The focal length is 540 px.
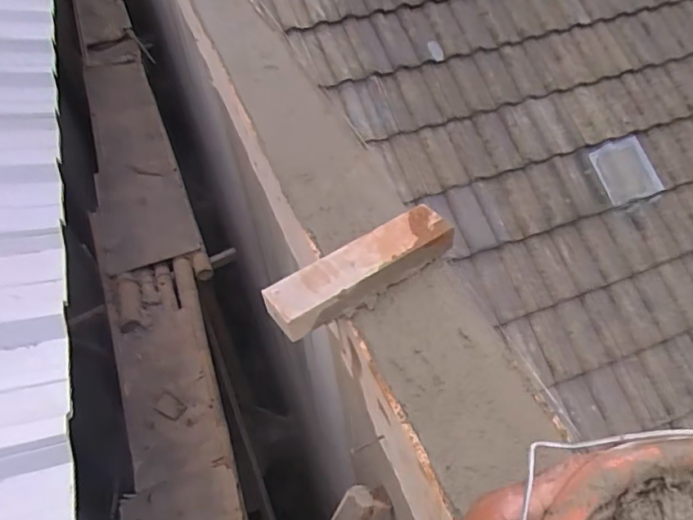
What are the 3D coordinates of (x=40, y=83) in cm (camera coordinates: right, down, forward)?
(-70.7, -40.6, 127.0)

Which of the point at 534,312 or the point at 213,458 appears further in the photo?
the point at 534,312

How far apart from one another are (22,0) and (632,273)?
2415 millimetres

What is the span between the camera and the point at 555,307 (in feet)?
7.488

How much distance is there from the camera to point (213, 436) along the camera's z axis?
80.39 inches

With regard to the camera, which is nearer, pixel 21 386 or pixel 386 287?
pixel 386 287

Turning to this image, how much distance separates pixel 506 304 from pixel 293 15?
1547 millimetres

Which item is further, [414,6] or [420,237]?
[414,6]

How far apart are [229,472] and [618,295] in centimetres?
177.2

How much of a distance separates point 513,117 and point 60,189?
1.934 meters

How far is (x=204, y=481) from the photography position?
1.913 meters

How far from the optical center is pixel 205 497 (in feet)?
6.194

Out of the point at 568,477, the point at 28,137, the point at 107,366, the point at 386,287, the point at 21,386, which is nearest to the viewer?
the point at 568,477

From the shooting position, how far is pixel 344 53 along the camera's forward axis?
87.69 inches

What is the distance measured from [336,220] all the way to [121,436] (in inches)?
66.71

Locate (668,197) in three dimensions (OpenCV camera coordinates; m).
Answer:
(1.475, -0.284, 2.426)

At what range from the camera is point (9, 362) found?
77.2cm

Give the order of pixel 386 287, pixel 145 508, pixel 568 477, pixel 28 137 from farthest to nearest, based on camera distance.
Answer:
pixel 145 508 → pixel 28 137 → pixel 386 287 → pixel 568 477

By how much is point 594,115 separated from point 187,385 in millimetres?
2120

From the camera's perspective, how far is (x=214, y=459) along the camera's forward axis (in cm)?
196.6

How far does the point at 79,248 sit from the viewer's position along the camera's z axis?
103.28 inches

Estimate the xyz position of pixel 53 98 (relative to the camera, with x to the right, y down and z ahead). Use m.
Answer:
(-0.666, -0.367, 1.249)

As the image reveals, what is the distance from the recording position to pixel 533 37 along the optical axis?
244.3cm
